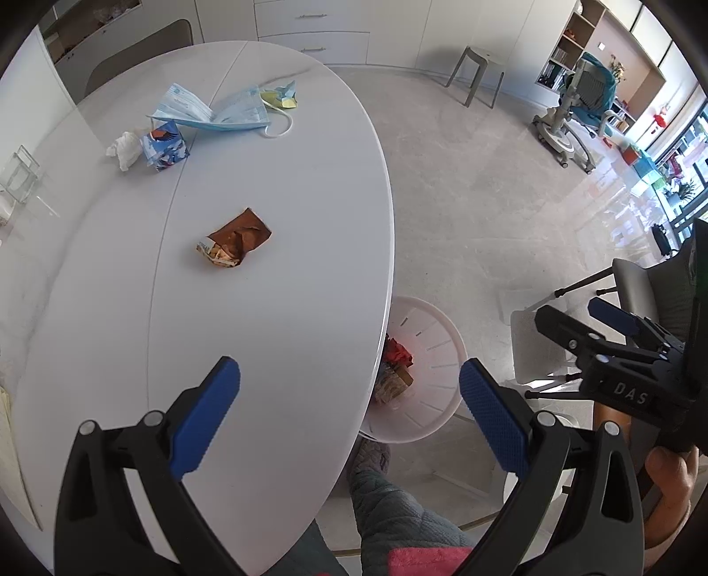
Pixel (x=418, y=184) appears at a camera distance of 123.0 centimeters.
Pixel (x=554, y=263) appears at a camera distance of 116.6 centimeters.
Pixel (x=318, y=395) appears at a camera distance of 20.5 centimeters.
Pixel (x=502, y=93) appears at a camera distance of 175.3 centimeters.
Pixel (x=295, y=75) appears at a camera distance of 34.7 centimeters.
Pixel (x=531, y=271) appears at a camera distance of 113.1 centimeters.
